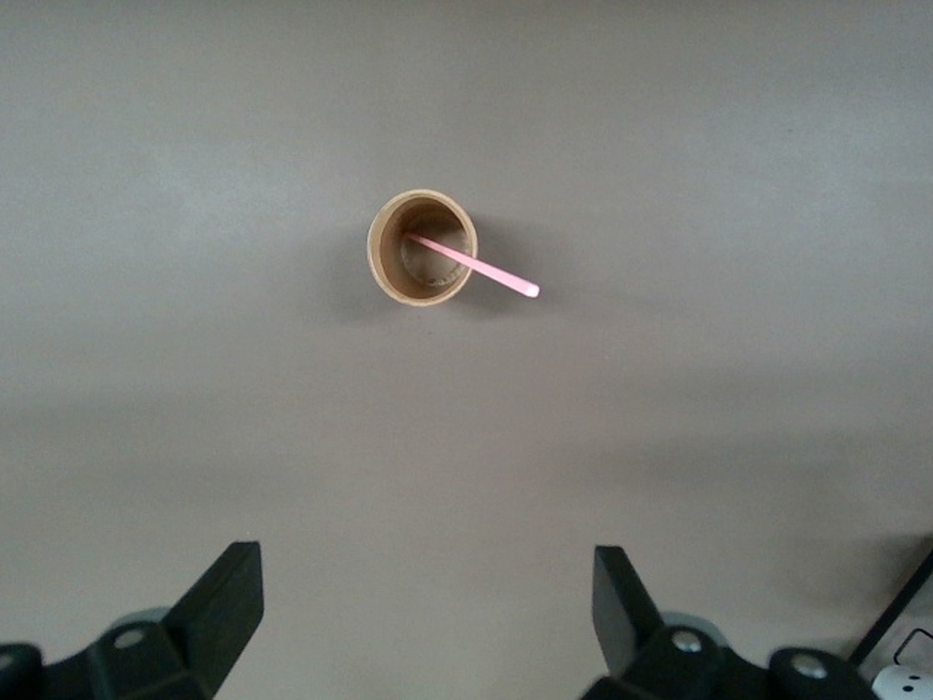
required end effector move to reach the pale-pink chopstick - right: 49 mm, then up: 77 mm, then forward: 206 mm
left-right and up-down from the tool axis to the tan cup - left: 36 mm, then up: 97 mm
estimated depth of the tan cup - 530 mm
